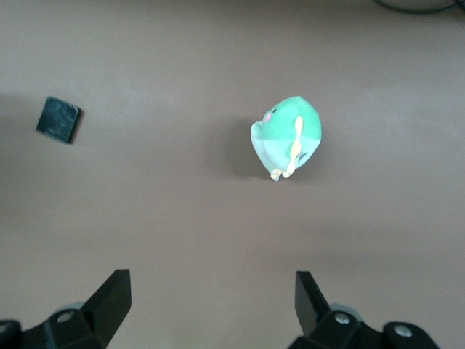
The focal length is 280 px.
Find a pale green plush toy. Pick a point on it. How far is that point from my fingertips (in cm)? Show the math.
Where the fingertips would meet: pixel (215, 278), depth ≈ 16.4 cm
Pale green plush toy: pixel (286, 137), depth ≈ 45.8 cm
Ahead = object depth - fingertip depth = 45.8 - 16.4 = 29.4 cm
Right of the fingertips ≈ 9.6 cm
Down from the fingertips ≈ -12.1 cm
Straight-line distance = √(ahead² + right² + down²) = √(29.4² + 9.6² + (-12.1)²) = 33.2 cm
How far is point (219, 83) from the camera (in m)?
0.623
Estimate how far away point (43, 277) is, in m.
0.663
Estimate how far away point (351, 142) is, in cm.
64.0
